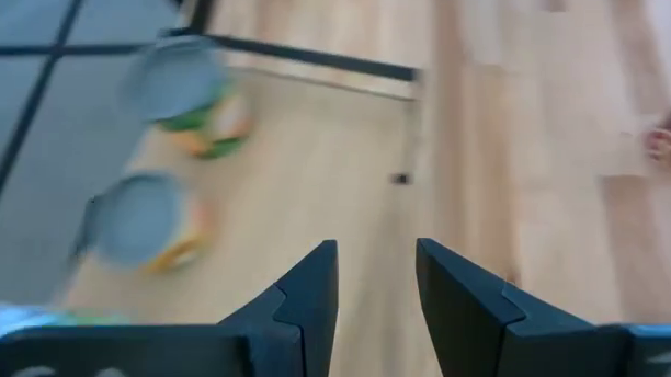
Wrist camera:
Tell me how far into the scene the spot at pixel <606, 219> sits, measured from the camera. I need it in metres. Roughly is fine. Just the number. 0.35
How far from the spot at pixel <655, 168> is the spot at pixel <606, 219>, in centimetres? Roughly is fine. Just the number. 8
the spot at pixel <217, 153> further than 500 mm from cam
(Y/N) N
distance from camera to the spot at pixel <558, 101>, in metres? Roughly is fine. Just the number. 0.40
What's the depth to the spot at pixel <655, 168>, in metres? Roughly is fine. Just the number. 0.36
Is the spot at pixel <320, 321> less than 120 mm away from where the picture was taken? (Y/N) Y
